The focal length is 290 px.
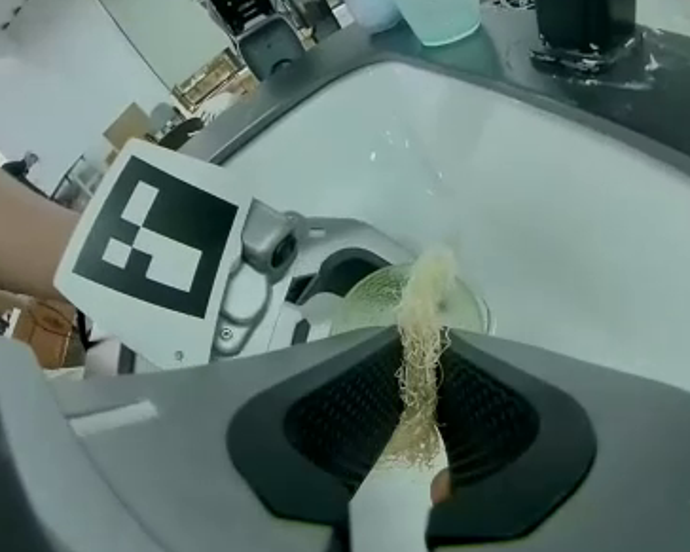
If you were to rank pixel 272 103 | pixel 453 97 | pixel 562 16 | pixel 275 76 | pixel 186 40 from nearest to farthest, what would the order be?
1. pixel 562 16
2. pixel 453 97
3. pixel 272 103
4. pixel 275 76
5. pixel 186 40

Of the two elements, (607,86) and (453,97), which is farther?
(453,97)

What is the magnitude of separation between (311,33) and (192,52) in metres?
1.772

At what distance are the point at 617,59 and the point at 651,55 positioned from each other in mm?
21

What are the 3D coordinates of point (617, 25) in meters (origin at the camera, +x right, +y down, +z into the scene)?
(0.125, -0.112, 0.059)

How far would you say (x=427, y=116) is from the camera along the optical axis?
0.535ft

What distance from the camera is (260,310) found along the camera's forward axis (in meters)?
0.146

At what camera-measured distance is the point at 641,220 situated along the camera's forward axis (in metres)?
0.064

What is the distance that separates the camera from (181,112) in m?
3.077

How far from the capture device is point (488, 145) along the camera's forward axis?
122mm

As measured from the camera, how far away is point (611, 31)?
0.203 feet

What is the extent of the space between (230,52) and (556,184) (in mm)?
4340

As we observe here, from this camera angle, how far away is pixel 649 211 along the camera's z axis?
6.2 centimetres

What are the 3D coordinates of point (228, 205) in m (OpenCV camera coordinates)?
(-0.054, -0.029, 0.130)

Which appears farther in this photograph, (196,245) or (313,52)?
(313,52)

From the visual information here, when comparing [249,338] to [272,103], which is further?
[272,103]

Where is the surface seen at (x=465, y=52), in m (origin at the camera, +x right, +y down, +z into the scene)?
(0.080, -0.157, 0.149)

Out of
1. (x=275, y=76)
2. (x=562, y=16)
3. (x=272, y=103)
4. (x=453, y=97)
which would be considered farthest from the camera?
(x=275, y=76)

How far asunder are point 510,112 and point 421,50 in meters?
0.126

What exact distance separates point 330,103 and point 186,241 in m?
0.213

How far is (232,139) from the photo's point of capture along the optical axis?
30.3 cm

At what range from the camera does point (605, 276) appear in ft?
0.236

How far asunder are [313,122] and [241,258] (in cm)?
18.2
